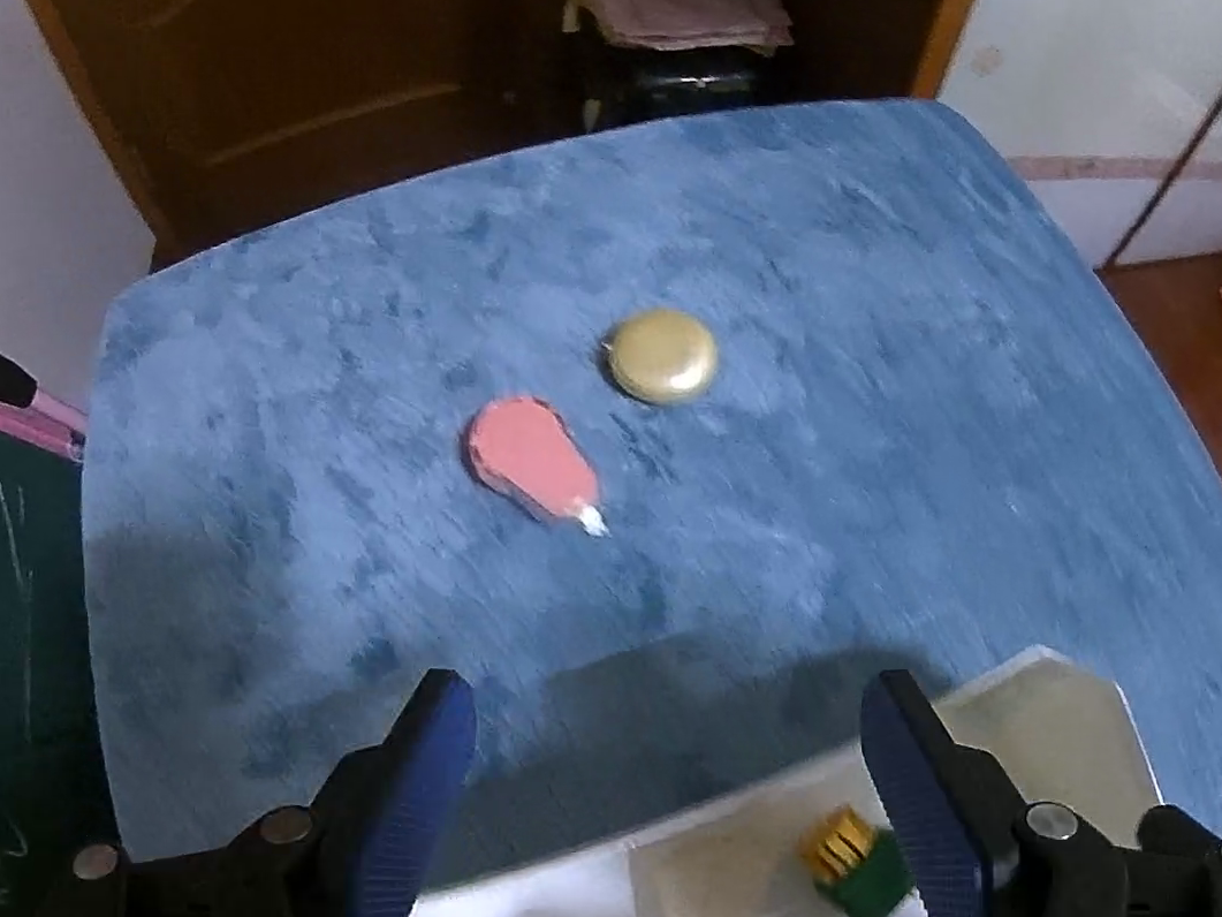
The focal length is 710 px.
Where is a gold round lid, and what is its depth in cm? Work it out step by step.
Location: (660, 354)
Edge pixels: (611, 382), (711, 332)
Apparent size = sqrt((711 - 611)**2 + (382 - 332)**2) = 112 px
Actual size ~ 5.7 cm
Depth = focal length * actual size / apparent size = 710 * 5.7 / 112 = 36.1 cm
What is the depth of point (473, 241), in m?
0.39
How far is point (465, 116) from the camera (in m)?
1.23
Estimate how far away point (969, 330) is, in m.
0.38
